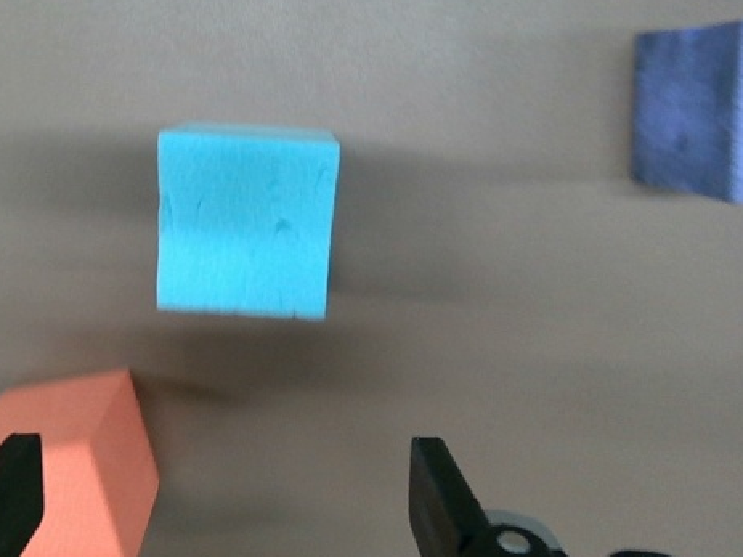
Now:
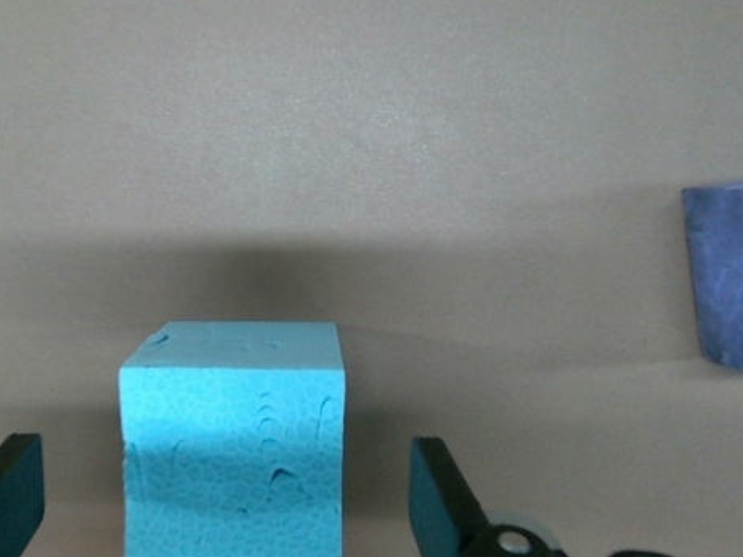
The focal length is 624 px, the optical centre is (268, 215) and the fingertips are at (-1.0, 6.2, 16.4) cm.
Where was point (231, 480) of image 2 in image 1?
[244, 227]
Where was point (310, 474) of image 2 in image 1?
[306, 225]
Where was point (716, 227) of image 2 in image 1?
[657, 64]
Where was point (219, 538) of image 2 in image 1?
[232, 271]
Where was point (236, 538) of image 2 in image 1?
[245, 272]
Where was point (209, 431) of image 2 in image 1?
[229, 187]
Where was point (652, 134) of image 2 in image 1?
out of view
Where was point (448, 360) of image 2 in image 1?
[422, 168]
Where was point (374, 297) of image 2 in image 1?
[365, 110]
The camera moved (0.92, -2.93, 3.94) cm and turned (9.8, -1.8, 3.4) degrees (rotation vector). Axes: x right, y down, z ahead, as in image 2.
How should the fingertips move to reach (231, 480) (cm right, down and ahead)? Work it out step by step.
Match in image 1: (244, 227)
Lens distortion: small
Without the rotation = (244, 227) rotated by (-9.8, 1.8, -3.4) degrees = (267, 336)
Shift in y = 336 - 480 = -144 px
Pixels from centre = 336 - 215 = 121 px
Depth = (focal length * move down - pixels from centre * move ahead) / shift = (624 * (-2.93) - 121 * 3.94) / (-144) = (-1828.32 - 476.74) / (-144) = -2305.06 / (-144) = 16.0 cm
Right of the camera = (x - centre x) * depth / focal length = (231 - 268) * 16.0 / 624 = -0.9 cm
Down from the camera = (y - centre y) * depth / focal length = (480 - 215) * 16.0 / 624 = 6.8 cm
From the fingertips = (right, down, depth) - fingertips = (-0.9, 6.8, 16.0) - (-1.0, 6.2, 16.4) = (0.1, 0.6, -0.4) cm
Between the fingers? yes
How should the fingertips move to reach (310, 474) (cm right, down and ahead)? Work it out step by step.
Match in image 1: (306, 225)
Lens distortion: small
Without the rotation = (306, 225) rotated by (-9.8, 1.8, -3.4) degrees = (330, 330)
Shift in y = 330 - 474 = -144 px
Pixels from centre = 330 - 215 = 115 px
Depth = (focal length * move down - pixels from centre * move ahead) / shift = (624 * (-2.93) - 115 * 3.94) / (-144) = (-1828.32 - 453.1) / (-144) = -2281.42 / (-144) = 15.8 cm
Right of the camera = (x - centre x) * depth / focal length = (310 - 268) * 15.8 / 624 = 1.1 cm
Down from the camera = (y - centre y) * depth / focal length = (474 - 215) * 15.8 / 624 = 6.6 cm
From the fingertips = (right, down, depth) - fingertips = (1.1, 6.6, 15.8) - (-1.0, 6.2, 16.4) = (2.1, 0.4, -0.6) cm
Between the fingers? maybe
